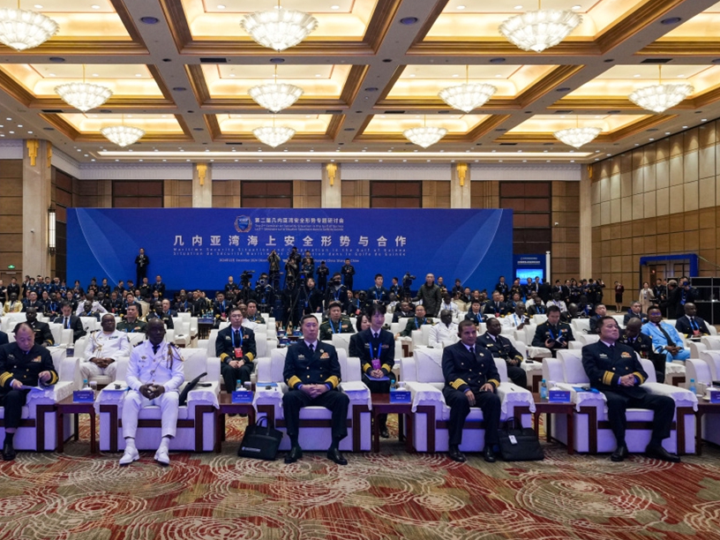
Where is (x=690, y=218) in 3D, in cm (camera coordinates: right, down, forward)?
(943, -150, 1924)

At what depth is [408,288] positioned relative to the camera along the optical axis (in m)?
17.6

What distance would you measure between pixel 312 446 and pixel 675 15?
9.10 meters

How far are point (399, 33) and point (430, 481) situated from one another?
8.14m

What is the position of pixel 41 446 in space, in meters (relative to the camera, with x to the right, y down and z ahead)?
(-2.55, 1.41, 4.90)

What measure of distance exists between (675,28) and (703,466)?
900 centimetres

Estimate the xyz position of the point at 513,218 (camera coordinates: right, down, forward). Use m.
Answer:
(5.57, -1.90, 23.81)

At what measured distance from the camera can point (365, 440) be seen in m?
5.19

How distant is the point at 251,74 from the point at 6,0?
5.54 metres

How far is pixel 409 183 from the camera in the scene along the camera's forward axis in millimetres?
23427

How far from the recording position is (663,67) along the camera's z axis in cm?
1441

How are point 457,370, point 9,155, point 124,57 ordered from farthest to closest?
point 9,155
point 124,57
point 457,370

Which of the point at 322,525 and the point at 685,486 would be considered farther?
the point at 685,486

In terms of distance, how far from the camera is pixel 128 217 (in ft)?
58.0

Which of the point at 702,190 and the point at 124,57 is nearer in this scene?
the point at 124,57

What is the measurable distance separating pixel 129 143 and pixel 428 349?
12.7m

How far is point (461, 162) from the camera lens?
75.7 ft

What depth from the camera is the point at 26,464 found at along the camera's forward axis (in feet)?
15.0

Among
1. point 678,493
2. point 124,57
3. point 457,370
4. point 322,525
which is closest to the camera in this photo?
point 322,525

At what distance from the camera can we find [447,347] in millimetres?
5467

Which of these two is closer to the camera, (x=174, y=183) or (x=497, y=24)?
(x=497, y=24)

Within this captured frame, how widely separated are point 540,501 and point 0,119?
54.3ft

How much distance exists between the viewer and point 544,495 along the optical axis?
168 inches
